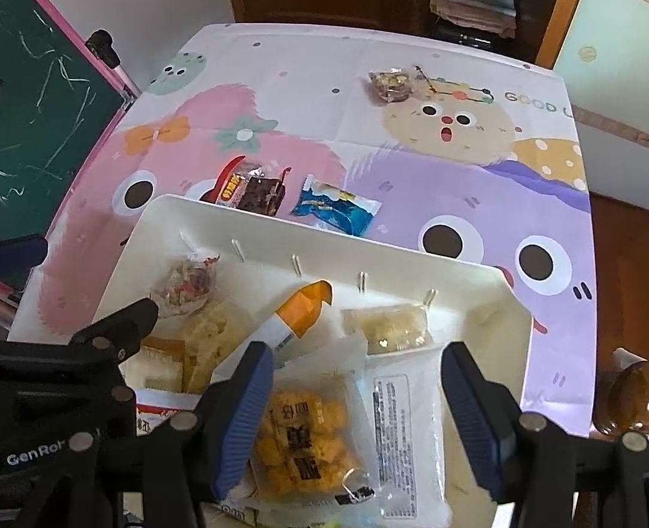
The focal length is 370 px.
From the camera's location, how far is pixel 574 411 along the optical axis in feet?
0.853

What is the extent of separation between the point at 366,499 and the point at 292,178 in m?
0.316

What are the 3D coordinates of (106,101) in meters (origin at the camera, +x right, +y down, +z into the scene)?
(-0.484, -0.344, 0.643)

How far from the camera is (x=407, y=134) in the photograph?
0.409 m

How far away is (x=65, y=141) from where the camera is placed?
0.576m

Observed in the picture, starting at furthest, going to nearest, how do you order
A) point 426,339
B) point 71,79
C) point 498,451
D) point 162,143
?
point 71,79, point 162,143, point 426,339, point 498,451

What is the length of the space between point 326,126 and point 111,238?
0.958 feet

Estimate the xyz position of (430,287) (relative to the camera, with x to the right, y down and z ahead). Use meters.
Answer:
(0.084, 0.019, 0.286)

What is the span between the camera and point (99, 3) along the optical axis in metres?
0.744

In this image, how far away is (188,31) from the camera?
3.994 ft

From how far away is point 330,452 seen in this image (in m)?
0.210

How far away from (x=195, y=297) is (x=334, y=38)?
46.2 centimetres

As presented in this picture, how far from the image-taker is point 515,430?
0.072 metres

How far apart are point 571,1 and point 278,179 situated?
0.828 m

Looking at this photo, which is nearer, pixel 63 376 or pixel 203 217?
pixel 63 376

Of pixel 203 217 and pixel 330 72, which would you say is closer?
pixel 203 217

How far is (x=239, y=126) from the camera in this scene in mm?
439

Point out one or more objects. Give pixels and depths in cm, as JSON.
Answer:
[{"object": "yellow snack bag", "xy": [304, 440], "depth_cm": 21.4}, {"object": "red-and-dark packet", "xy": [250, 187], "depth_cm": 37.2}, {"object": "blue packet", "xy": [335, 206], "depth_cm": 34.7}, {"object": "white packet", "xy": [403, 434], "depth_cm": 22.4}, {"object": "cream tray", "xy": [174, 214], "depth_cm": 30.5}]
